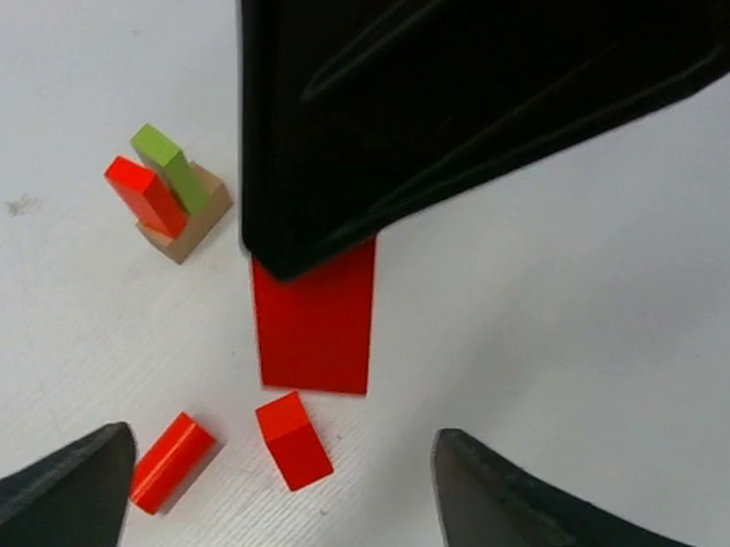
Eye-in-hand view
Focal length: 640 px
Prompt: To get the rectangular block located at (x=153, y=146) out of the picture by the shortest sideways route, do I slide it left or right?
Response: left

Prompt: If the image were flipped vertically, which would be further left, the small red wooden block located at (x=297, y=448) or the rectangular block located at (x=153, y=146)?
Response: the rectangular block

